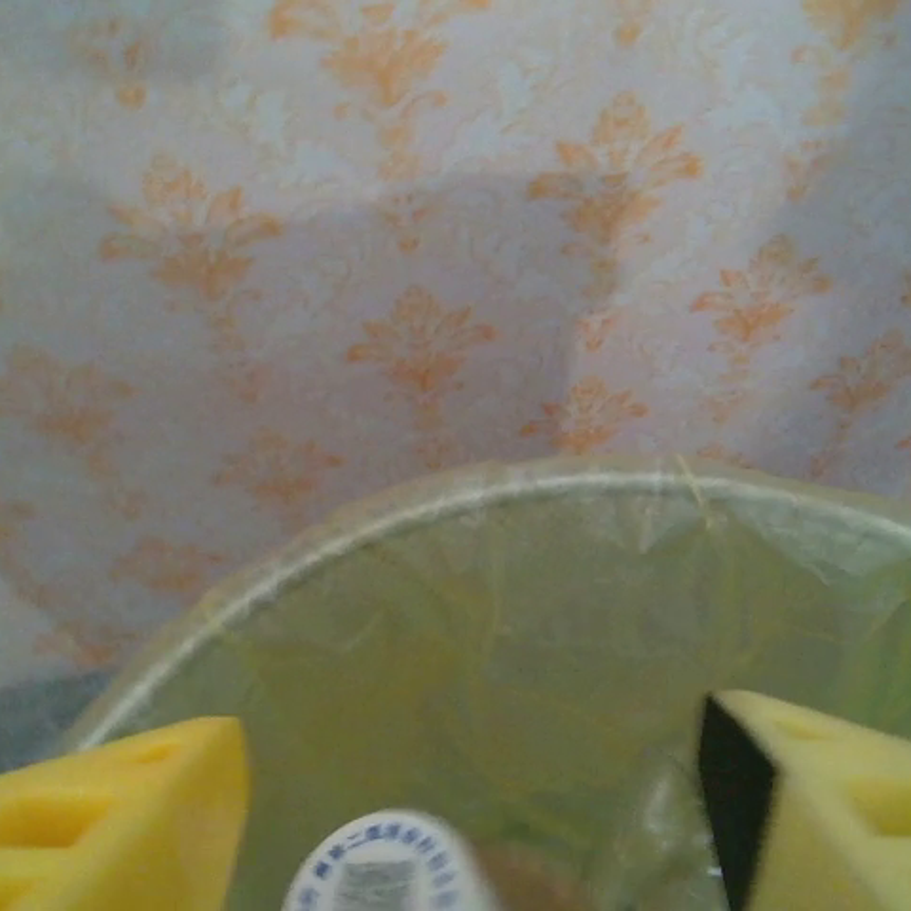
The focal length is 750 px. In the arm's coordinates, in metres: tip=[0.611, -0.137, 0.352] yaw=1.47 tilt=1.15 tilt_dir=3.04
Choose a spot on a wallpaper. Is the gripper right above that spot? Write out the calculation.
Wallpaper: at (226, 266)
Spot straight below the gripper: (474, 877)
Offset right in the picture ≈ -0.083 m
Offset up in the picture ≈ 0.179 m
Picture right, in the arm's axes = (cos(yaw), sin(yaw)) = (cos(1.47), sin(1.47)) = (0.101, 0.995)
Picture up, in the arm's axes = (-sin(yaw), cos(yaw)) = (-0.995, 0.101)
Move = offset right × picture right + offset up × picture up = -0.083 × (0.101, 0.995) + 0.179 × (-0.995, 0.101) = (-0.186, -0.065) m
New position = tip + move = (0.611, -0.137) + (-0.186, -0.065) = (0.425, -0.202) m
Length of the move = √((-0.186)² + (-0.065)²) = 0.197 m
Lined up (within 0.02 m)? 0.197 ≥ 0.02, so no
